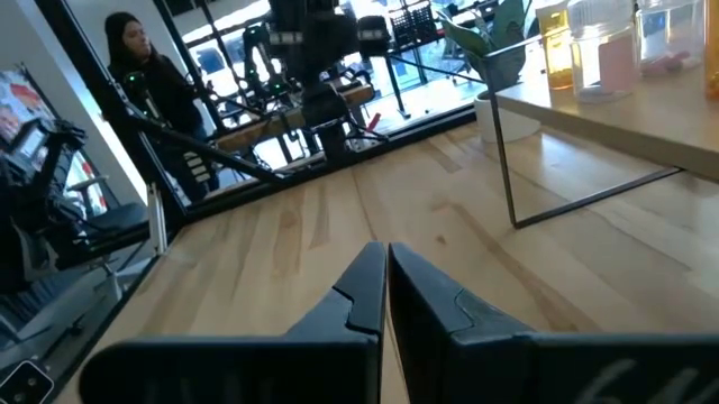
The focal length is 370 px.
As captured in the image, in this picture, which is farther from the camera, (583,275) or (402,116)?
(402,116)

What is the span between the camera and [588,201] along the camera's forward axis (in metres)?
0.376

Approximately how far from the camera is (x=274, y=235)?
549 mm

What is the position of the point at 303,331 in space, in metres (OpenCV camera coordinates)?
(-0.009, 0.021, 0.059)

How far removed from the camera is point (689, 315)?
0.778ft

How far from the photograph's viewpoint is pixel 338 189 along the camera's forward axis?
0.630 m

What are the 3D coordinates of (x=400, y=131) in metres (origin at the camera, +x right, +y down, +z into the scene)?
(0.081, -0.139, 0.716)

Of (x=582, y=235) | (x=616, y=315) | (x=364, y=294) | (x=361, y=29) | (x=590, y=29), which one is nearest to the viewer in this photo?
(x=364, y=294)

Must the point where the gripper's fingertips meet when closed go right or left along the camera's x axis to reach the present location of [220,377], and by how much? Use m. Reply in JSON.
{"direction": "left", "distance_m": 0.024}

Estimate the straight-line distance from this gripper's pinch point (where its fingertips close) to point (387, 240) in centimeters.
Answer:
32.6

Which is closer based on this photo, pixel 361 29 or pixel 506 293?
pixel 506 293

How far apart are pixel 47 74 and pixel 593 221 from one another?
9.780 feet

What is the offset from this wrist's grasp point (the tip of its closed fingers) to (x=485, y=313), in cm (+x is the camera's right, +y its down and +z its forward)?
(1.2, 0.1, -4.3)

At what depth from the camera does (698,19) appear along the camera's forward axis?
197 millimetres

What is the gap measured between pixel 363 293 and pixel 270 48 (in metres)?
0.496

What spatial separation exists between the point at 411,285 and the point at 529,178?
423 millimetres

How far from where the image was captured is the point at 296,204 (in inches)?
24.75

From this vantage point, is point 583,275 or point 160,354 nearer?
point 160,354

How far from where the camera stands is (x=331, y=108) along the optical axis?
0.689 metres

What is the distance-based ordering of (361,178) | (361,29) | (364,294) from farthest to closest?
(361,178), (361,29), (364,294)

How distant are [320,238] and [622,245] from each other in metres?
0.329

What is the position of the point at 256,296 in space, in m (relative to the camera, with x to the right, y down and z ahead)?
(-0.117, 0.107, 0.419)

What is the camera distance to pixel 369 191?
0.576 metres

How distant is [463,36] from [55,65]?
107.11 inches

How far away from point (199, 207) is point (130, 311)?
292 mm

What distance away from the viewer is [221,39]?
6.192 ft

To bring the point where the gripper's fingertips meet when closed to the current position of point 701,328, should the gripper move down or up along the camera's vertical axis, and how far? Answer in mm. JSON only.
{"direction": "down", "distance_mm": 60}
